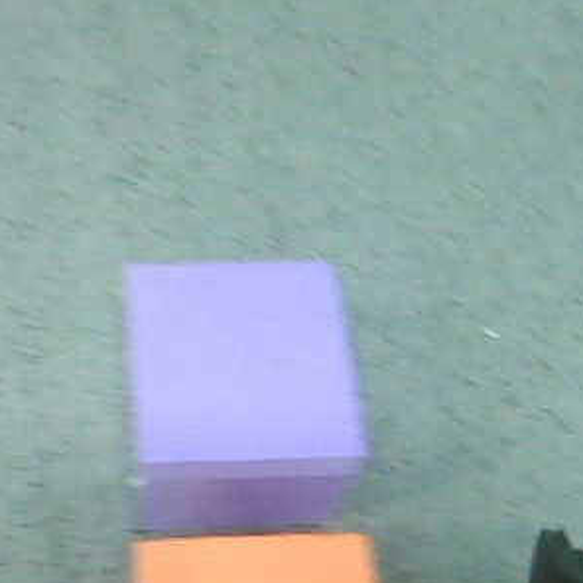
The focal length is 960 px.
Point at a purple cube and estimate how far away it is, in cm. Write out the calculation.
Position in the image: (251, 436)
Edge pixels: (134, 399), (356, 386)
Span in the image = sqrt((356 - 134)^2 + (399 - 386)^2) = 222 px
Actual span: about 6.1 cm
Depth = focal length * actual span / span in the image = 960 * 6.1 / 222 = 26.4 cm
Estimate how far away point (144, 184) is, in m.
0.360
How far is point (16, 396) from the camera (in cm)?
32.0
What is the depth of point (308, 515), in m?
0.299
